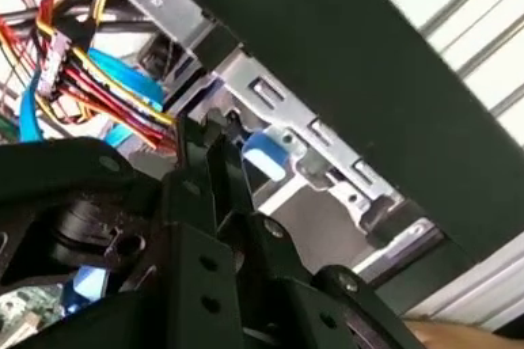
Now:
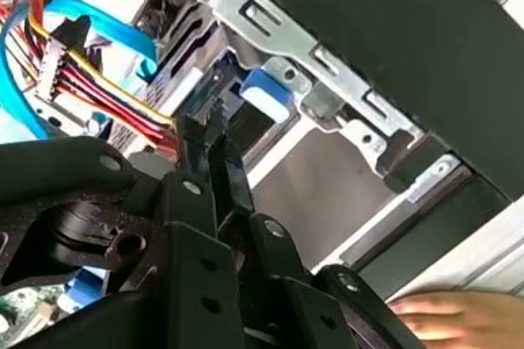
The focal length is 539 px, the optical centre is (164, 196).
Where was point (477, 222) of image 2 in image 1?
[446, 278]
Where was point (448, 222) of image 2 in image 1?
[420, 277]
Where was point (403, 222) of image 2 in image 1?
[381, 274]
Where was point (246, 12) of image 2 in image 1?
[254, 87]
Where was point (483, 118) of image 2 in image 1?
[457, 191]
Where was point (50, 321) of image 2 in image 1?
[37, 329]
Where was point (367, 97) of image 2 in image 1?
[355, 165]
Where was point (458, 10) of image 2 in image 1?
[440, 99]
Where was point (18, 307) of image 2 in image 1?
[5, 315]
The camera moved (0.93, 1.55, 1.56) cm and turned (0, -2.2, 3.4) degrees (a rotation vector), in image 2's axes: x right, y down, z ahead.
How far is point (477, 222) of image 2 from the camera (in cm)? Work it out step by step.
In image 1: (446, 278)
Lens distortion: small
Without the rotation = (446, 278) rotated by (0, 2.2, -3.4) degrees = (477, 262)
Parallax in y = 262 - 222 = 40 px
Pixels from centre = 262 - 196 = 66 px
Depth = (focal length * move down - pixels from centre * move ahead) / parallax = (539 * 1.55 - 66 * 1.56) / 40 = (835.45 - 102.96) / 40 = 732.49 / 40 = 18.3 cm
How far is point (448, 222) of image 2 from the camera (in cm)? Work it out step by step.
In image 1: (420, 277)
Lens distortion: small
Without the rotation = (420, 277) rotated by (0, 2.2, -3.4) degrees = (450, 262)
Parallax in y = 262 - 222 = 40 px
Pixels from centre = 262 - 196 = 66 px
Depth = (focal length * move down - pixels from centre * move ahead) / parallax = (539 * 1.55 - 66 * 1.56) / 40 = (835.45 - 102.96) / 40 = 732.49 / 40 = 18.3 cm
